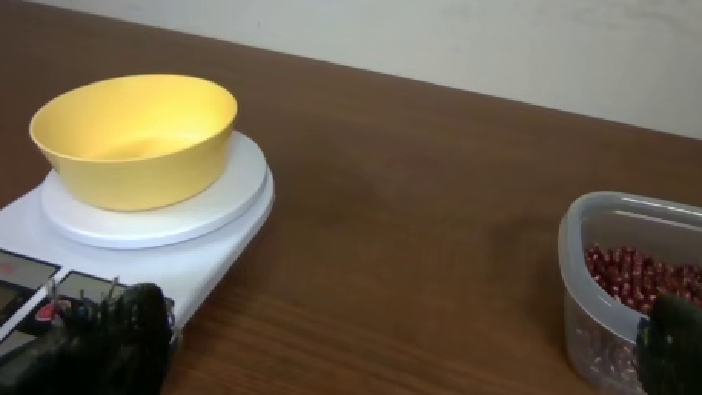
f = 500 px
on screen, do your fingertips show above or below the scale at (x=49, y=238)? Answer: The fingertips appear below the scale at (x=49, y=238) in the camera image.
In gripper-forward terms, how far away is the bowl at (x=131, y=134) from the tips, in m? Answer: In the pointing direction, the distance still to close between the jaws and the bowl at (x=131, y=134) is 0.261 m.
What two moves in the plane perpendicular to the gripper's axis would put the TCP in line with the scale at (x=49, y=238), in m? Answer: The sideways and vertical offset from the gripper's axis to the scale at (x=49, y=238) is 0.221 m left and 0.113 m down.
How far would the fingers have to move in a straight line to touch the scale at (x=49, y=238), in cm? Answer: Straight-line range from the fingertips to the scale at (x=49, y=238): 30.2 cm.
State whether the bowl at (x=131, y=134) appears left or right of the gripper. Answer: To center on the bowl at (x=131, y=134), the arm must translate left.
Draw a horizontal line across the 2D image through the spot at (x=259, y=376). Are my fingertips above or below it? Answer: The fingertips appear above the spot at (x=259, y=376) in the 2D image.
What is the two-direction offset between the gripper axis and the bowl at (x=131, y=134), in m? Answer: In the gripper's frame, pointing the fingers straight at the bowl at (x=131, y=134) calls for a shift of 0.210 m left and 0.084 m down.
